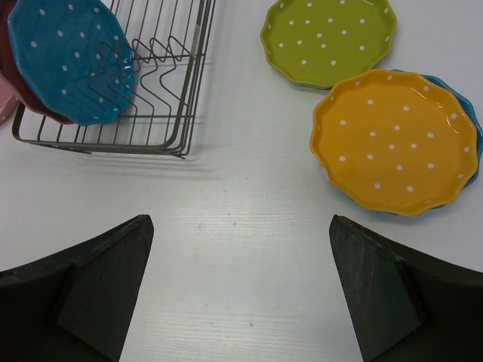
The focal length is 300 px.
Question: i want the lime green plate at [321, 41] where the orange plate at [393, 139] is. how far left/right, up/down and forward/back in camera terms?
A. right by 6.8 centimeters / down by 16.0 centimeters / back by 8.1 centimeters
B. right by 6.8 centimeters / up by 16.0 centimeters / back by 8.1 centimeters
C. left by 6.8 centimeters / down by 16.0 centimeters / back by 8.1 centimeters
D. left by 6.8 centimeters / up by 16.0 centimeters / back by 8.1 centimeters
Answer: A. right by 6.8 centimeters / down by 16.0 centimeters / back by 8.1 centimeters

Question: In the image, is the orange plate at [393, 139] up or down from the blue plate at [72, 54]?
A. down
B. up
Answer: A. down

Question: do the fingertips undershoot the blue plate at [72, 54] when the gripper goes 50 centimeters forward?
A. Yes
B. No
Answer: B. No

Question: Going by the photo, to move the blue plate at [72, 54] to where the lime green plate at [321, 41] is, would you go right or left?
A. left
B. right
Answer: B. right

